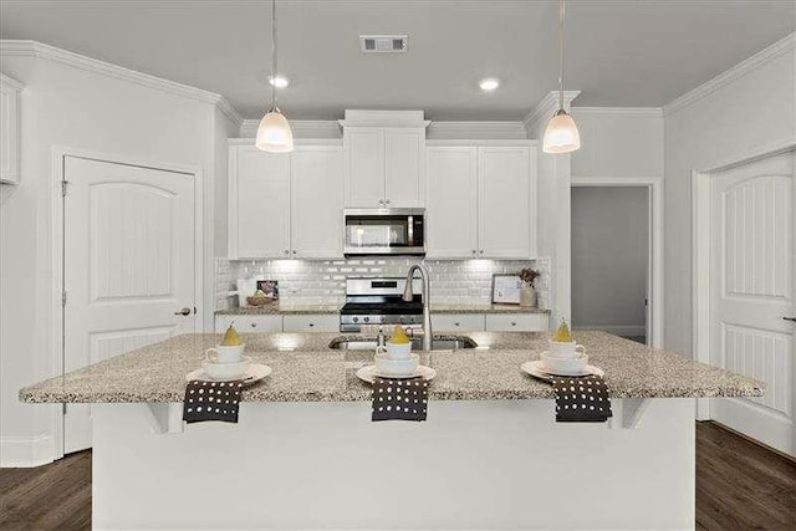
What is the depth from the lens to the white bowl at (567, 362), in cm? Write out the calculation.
Opposite edges: (541, 362), (588, 366)
Actual span parallel to the image plane ≈ 14.4 cm
Span in pixels = √((588 − 541)² + (366 − 362)²) = 47 px
Focal length ≈ 480 px
Distance from the camera = focal length × actual span ÷ span in pixels = 480 × 14.4 ÷ 47 = 147.1 cm
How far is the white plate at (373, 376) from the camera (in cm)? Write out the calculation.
Opposite edges: (354, 374), (436, 374)
Actual span parallel to the image plane ≈ 25.3 cm
Span in pixels = 436 − 354 = 82 px
Distance from the camera = focal length × actual span ÷ span in pixels = 480 × 25.3 ÷ 82 = 148.1 cm
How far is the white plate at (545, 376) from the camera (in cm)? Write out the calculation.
Opposite edges: (520, 369), (604, 376)
Actual span parallel to the image plane ≈ 26.1 cm
Span in pixels = √((604 − 520)² + (376 − 369)²) = 84 px
Distance from the camera = focal length × actual span ÷ span in pixels = 480 × 26.1 ÷ 84 = 149.1 cm
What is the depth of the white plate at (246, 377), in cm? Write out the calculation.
Opposite edges: (188, 373), (271, 372)
Actual span parallel to the image plane ≈ 25.6 cm
Span in pixels = √((271 − 188)² + (373 − 372)²) = 83 px
Distance from the camera = focal length × actual span ÷ span in pixels = 480 × 25.6 ÷ 83 = 148.0 cm
